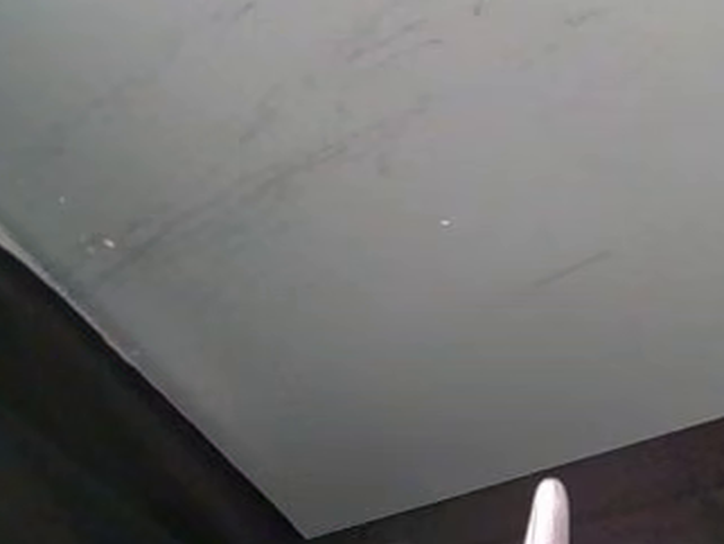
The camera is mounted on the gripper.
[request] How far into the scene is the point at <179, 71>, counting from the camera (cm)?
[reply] 75.9 centimetres or so.
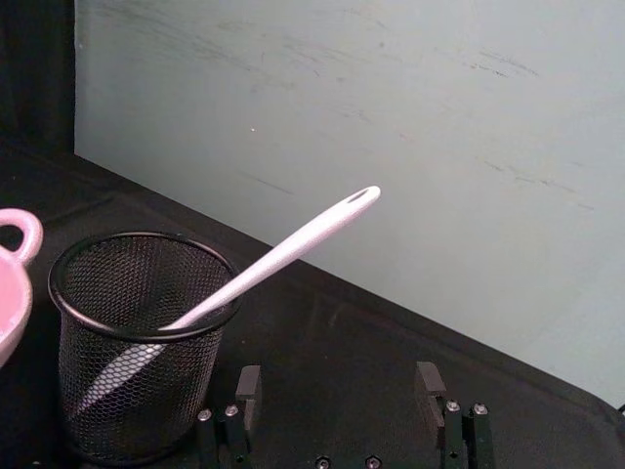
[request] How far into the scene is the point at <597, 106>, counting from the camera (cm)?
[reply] 55.8 centimetres or so.
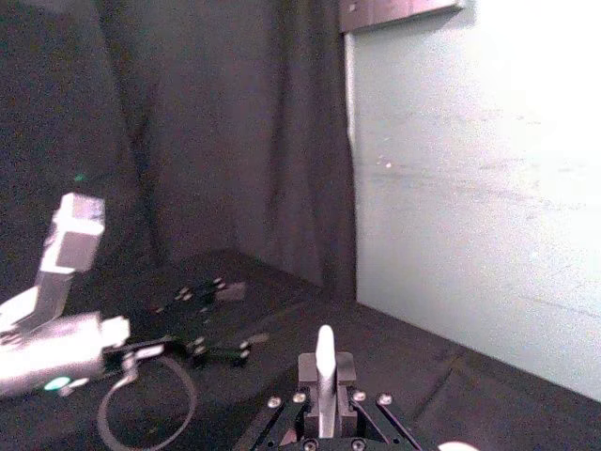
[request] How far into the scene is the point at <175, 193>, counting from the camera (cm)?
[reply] 80.1 centimetres or so.
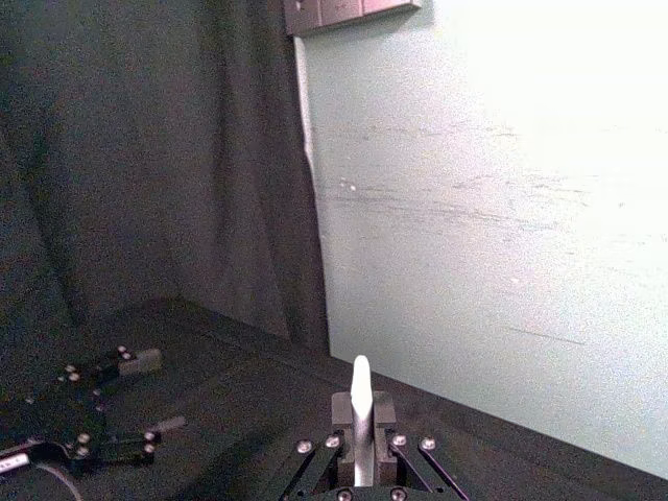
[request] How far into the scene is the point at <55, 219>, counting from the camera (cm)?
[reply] 66.6 centimetres or so.
